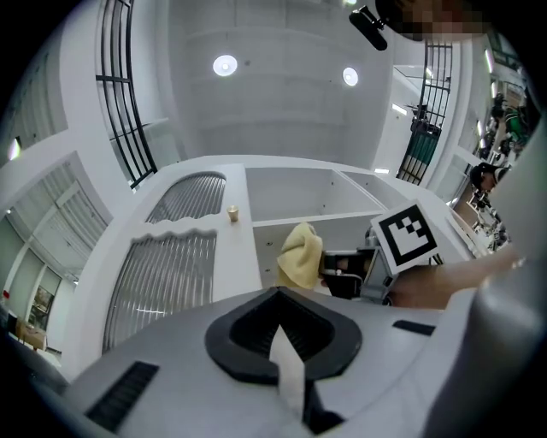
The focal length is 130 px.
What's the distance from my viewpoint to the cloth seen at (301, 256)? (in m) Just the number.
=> 0.187
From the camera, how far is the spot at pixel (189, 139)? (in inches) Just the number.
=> 102.4
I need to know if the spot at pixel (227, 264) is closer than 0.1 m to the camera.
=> nope
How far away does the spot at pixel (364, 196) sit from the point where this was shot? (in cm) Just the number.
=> 39.7
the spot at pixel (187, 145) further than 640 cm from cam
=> nope
